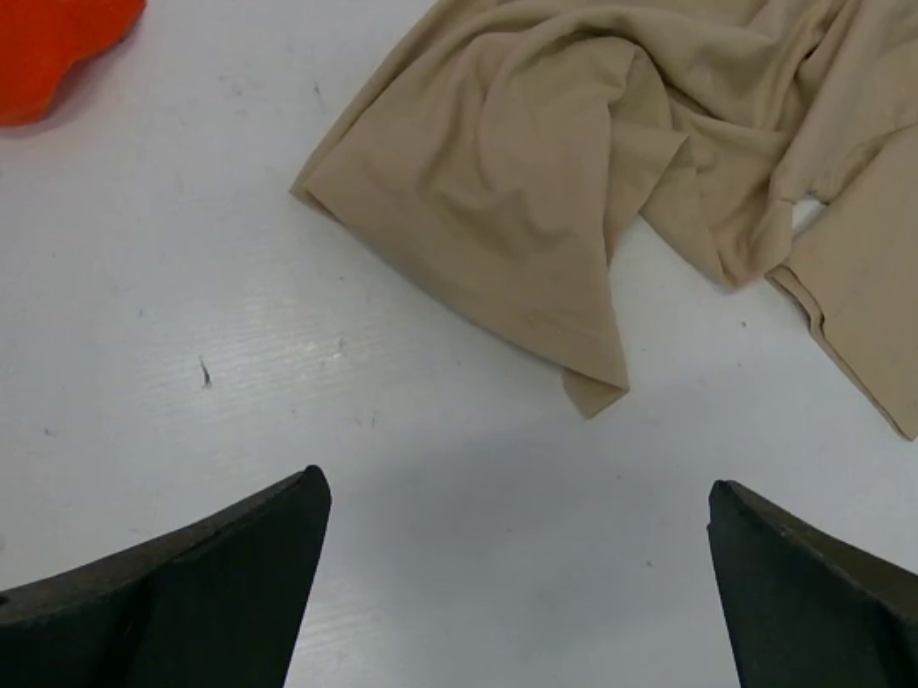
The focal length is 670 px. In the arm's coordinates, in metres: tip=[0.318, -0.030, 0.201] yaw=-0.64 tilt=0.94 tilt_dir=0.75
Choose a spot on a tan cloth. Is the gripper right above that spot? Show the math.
Tan cloth: pixel (498, 157)
Where the gripper would land: (444, 460)
Gap right in the image: about 0.019 m
Gap up in the image: about 0.142 m
Image right, in the arm's axes = (cos(yaw), sin(yaw)) = (cos(-0.64), sin(-0.64)) = (0.802, -0.597)
Image up, in the arm's axes = (-sin(yaw), cos(yaw)) = (0.597, 0.802)
Move = gap right * image right + gap up * image up = 0.019 * (0.802, -0.597) + 0.142 * (0.597, 0.802) = (0.100, 0.103) m
Target = tip + move = (0.318, -0.030) + (0.100, 0.103) = (0.418, 0.073) m
Distance to move = sqrt(0.100^2 + 0.103^2) = 0.144 m
Lined up (within 0.02 m)? 0.144 >= 0.02, so no
